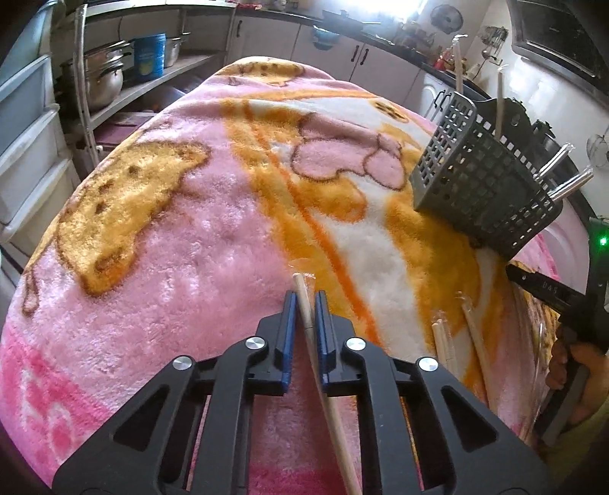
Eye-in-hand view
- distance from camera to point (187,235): 134 mm.
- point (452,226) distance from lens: 216 mm.
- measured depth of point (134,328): 93 mm.
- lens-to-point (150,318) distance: 100 mm.
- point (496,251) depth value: 222 mm.
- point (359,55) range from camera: 1097 mm.
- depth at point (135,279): 108 mm.
